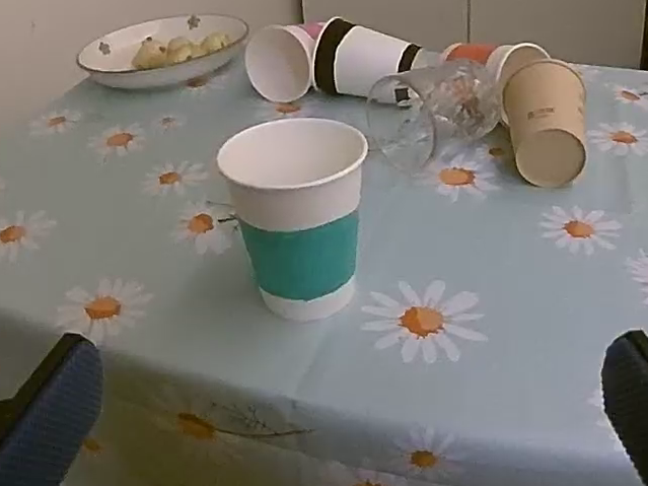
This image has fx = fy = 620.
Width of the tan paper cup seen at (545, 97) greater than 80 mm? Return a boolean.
False
